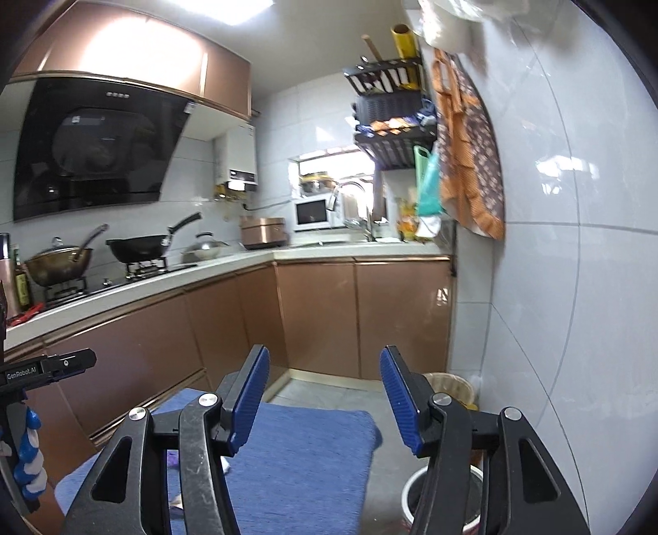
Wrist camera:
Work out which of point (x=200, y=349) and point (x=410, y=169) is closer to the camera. Point (x=200, y=349).
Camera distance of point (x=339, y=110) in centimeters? 149.6 cm.
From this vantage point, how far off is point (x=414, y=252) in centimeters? 103.3 cm.
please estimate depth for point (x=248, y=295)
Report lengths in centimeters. 113.6 cm.
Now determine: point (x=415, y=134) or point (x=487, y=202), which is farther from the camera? Point (x=415, y=134).
